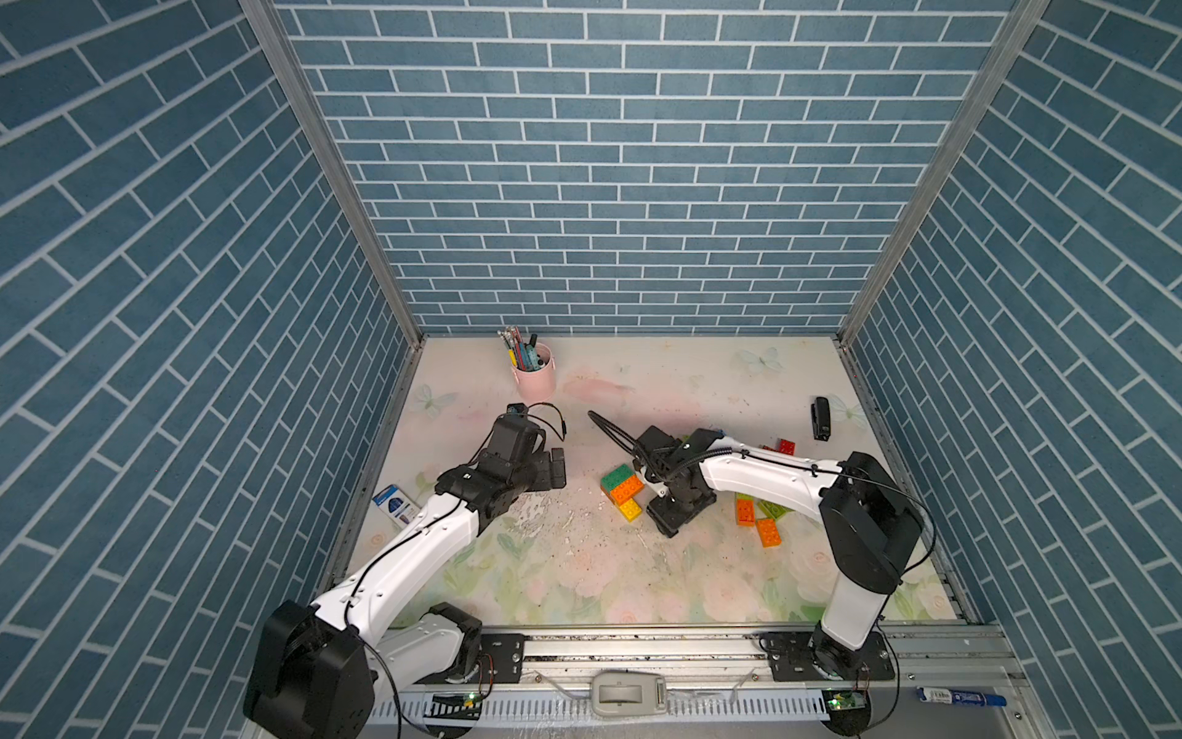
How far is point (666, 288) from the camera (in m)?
1.150
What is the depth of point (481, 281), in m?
1.127
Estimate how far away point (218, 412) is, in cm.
64.1
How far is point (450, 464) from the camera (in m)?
0.988
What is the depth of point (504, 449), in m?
0.628
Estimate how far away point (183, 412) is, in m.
0.588
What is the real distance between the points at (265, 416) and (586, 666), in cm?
66.4
